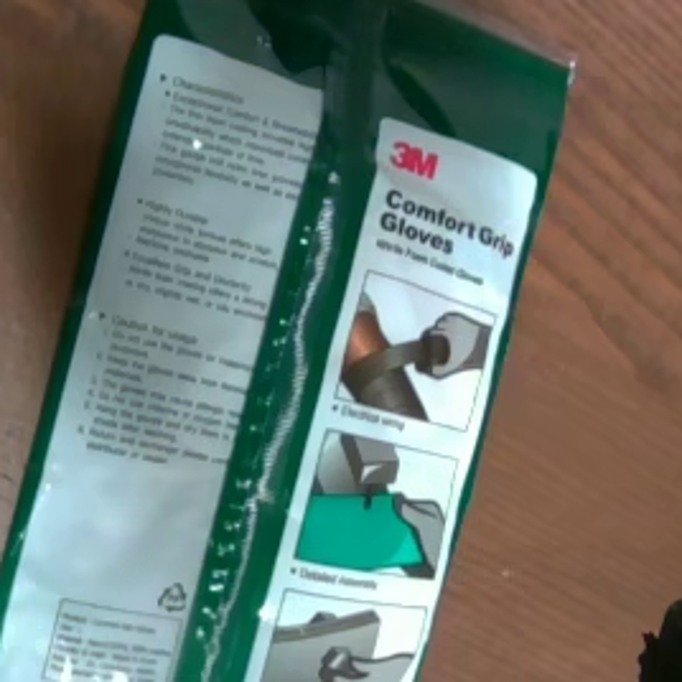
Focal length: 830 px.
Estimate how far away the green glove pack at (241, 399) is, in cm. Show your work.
Actual size ≈ 13.2 cm
Edge pixels: (59, 353), (475, 460)
Size in the image = √((475 - 59)² + (460 - 353)²) = 430 px
Depth = focal length · actual size / size in the image = 830 · 13.2 / 430 = 25.5 cm
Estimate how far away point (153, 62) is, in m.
0.23
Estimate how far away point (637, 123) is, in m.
0.29
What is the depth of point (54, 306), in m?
0.23
